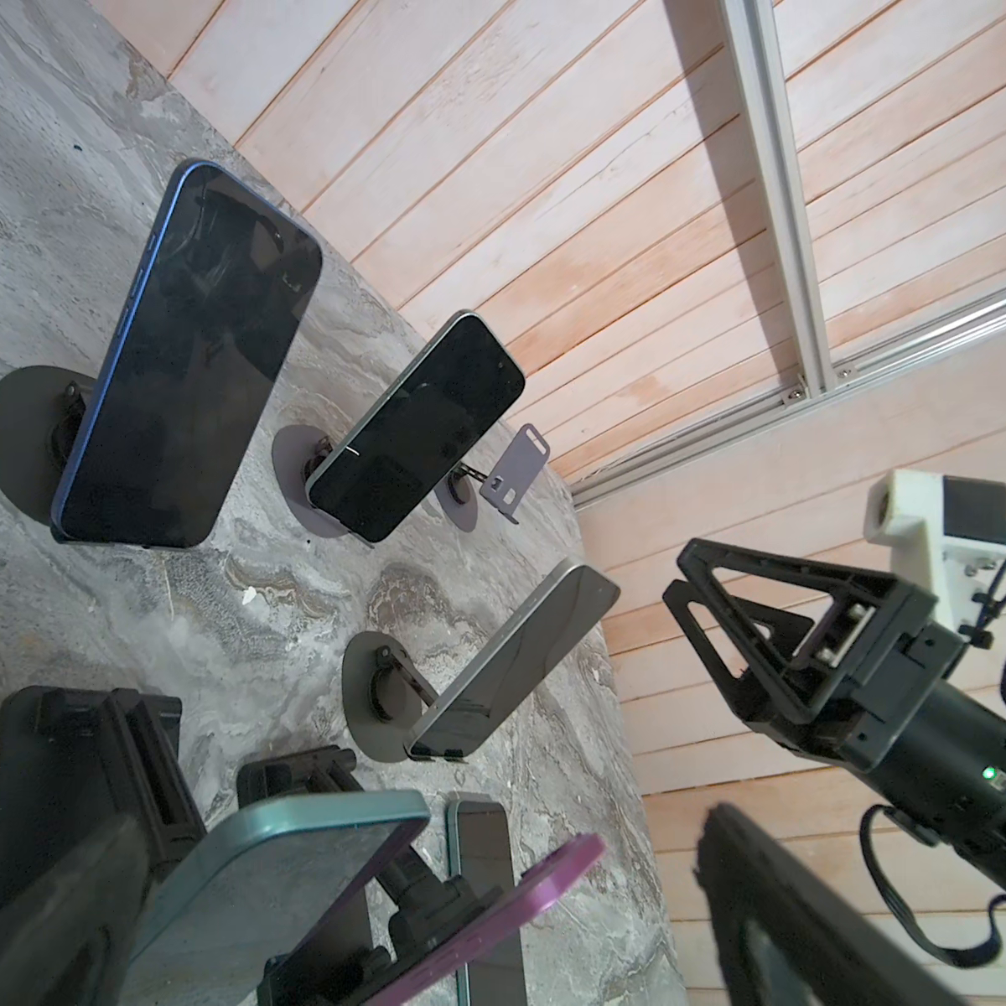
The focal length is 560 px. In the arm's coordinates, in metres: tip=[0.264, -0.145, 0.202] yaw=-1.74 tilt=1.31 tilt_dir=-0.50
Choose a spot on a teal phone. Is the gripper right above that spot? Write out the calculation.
Teal phone: at (294, 853)
Going straight down, the gripper lands at: (240, 868)
Offset right in the image ≈ 0.013 m
Offset up in the image ≈ 0.004 m
Image right, in the arm's axes = (cos(yaw), sin(yaw)) = (cos(-1.74), sin(-1.74)) = (-0.168, -0.986)
Image up, in the arm's axes = (-sin(yaw), cos(yaw)) = (0.986, -0.168)
Move = offset right × image right + offset up × image up = 0.013 × (-0.168, -0.986) + 0.004 × (0.986, -0.168) = (0.002, -0.013) m
Target = tip + move = (0.264, -0.145) + (0.002, -0.013) = (0.266, -0.158) m
Length of the move = √(0.002² + (-0.013)²) = 0.013 m
Lined up (within 0.02 m)? 0.013 < 0.02, so yes
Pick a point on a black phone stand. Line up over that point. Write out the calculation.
Black phone stand: at (37, 400)
Going straight down, the gripper lands at: (240, 868)
Offset right in the image ≈ -0.060 m
Offset up in the image ≈ 0.181 m
Image right, in the arm's axes = (cos(yaw), sin(yaw)) = (cos(-1.74), sin(-1.74)) = (-0.168, -0.986)
Image up, in the arm's axes = (-sin(yaw), cos(yaw)) = (0.986, -0.168)
Move = offset right × image right + offset up × image up = -0.060 × (-0.168, -0.986) + 0.181 × (0.986, -0.168) = (0.189, 0.029) m
Target = tip + move = (0.264, -0.145) + (0.189, 0.029) = (0.453, -0.116) m
Length of the move = √(0.189² + 0.029²) = 0.191 m
Lined up before moving (within 0.02 m)? 0.191 ≥ 0.02, so no
